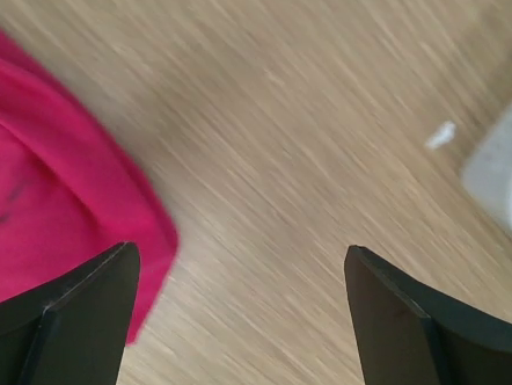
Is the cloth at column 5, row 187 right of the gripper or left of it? Pretty sure it's left.
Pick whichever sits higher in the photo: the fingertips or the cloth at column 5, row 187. The cloth at column 5, row 187 is higher in the photo.
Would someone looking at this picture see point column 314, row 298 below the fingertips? Yes.
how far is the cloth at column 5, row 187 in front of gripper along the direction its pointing Looks like 7.3 cm.
